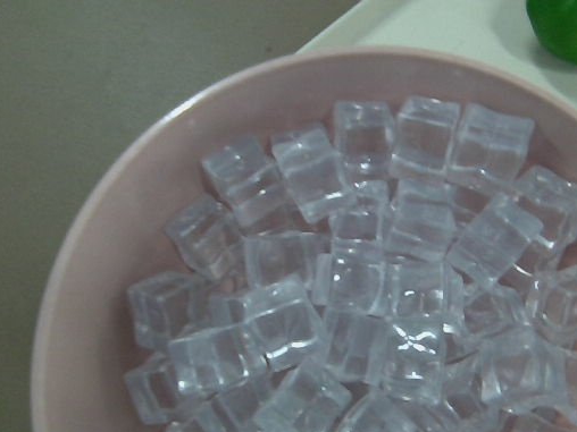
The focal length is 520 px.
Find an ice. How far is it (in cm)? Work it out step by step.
Location: (309, 163)
Edge pixels: (296, 129), (330, 212)
Span in pixels = sqrt((330 - 296)**2 + (212 - 129)**2) = 90 px
True span ~ 3.4 cm
Distance from the camera = focal length * true span / span in pixels = 520 * 3.4 / 90 = 19.6 cm
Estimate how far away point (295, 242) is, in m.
0.199
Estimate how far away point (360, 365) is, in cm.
19.1
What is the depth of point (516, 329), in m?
0.195
